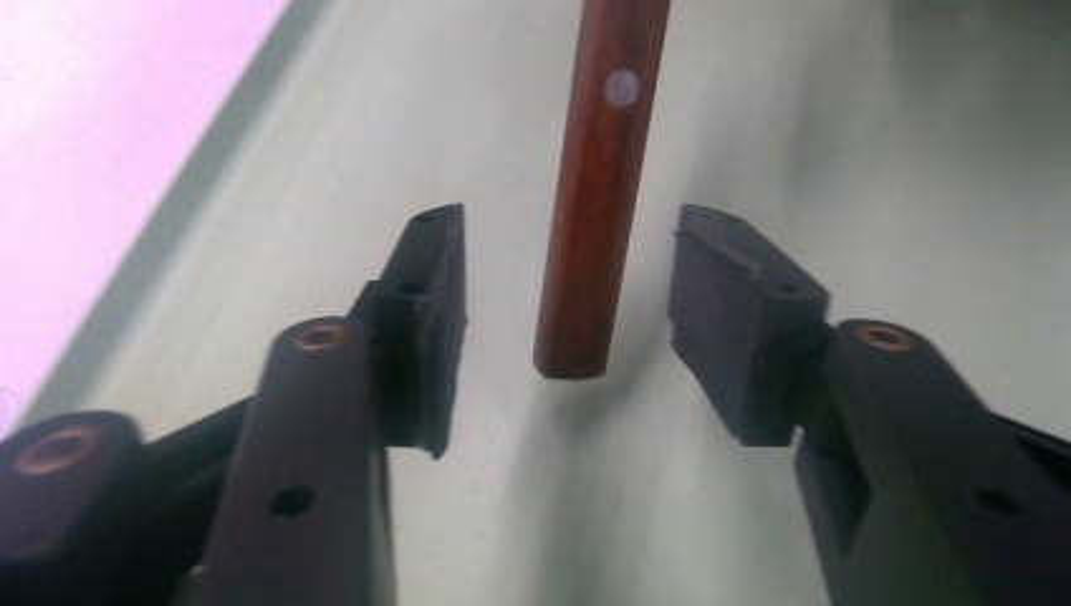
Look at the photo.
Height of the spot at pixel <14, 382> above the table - 0.0 cm
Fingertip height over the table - 3.8 cm
